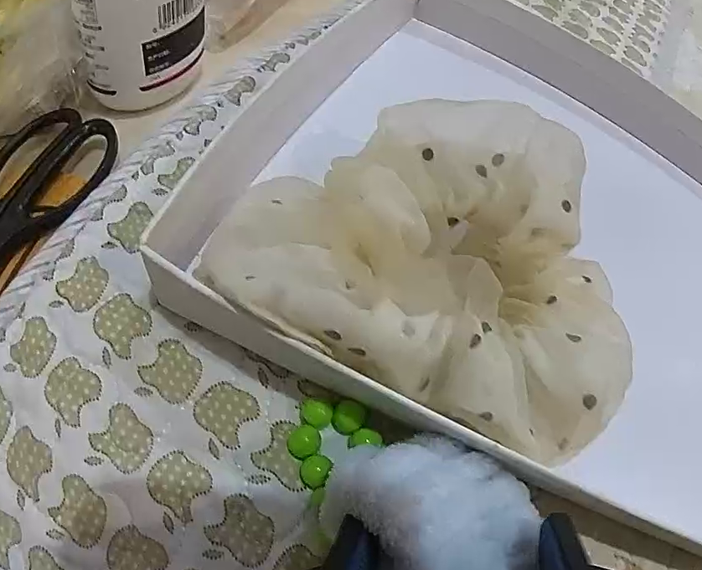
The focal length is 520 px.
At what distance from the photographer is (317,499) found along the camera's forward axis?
0.458ft

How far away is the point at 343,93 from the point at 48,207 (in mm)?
129

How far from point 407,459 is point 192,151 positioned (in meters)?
0.142

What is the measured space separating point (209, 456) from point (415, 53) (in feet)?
0.670

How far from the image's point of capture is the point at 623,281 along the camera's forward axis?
0.192 meters

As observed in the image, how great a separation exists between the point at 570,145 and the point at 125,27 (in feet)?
0.541

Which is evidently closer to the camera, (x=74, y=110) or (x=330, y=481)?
(x=330, y=481)

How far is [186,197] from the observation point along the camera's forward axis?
0.481ft

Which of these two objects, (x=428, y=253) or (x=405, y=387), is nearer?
(x=405, y=387)

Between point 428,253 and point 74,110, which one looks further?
point 74,110

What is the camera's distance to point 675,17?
0.365 meters

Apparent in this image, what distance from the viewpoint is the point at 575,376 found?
132 mm

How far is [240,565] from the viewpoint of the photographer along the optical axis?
0.419ft

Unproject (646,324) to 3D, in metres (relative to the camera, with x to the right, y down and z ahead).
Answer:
(0.118, 0.012, 0.184)

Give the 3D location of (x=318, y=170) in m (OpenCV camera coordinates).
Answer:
(-0.013, -0.044, 0.193)

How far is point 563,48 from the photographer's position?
9.17 inches

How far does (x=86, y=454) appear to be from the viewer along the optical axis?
134 mm

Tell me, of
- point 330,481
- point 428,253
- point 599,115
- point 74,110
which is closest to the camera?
point 330,481

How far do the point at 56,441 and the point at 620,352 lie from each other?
17.6cm

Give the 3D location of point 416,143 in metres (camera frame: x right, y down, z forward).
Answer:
(0.019, -0.046, 0.161)

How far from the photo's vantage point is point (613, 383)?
13.5 centimetres

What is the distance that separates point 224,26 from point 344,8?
0.068m

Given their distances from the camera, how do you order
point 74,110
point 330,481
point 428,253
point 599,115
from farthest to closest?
point 599,115 → point 74,110 → point 428,253 → point 330,481
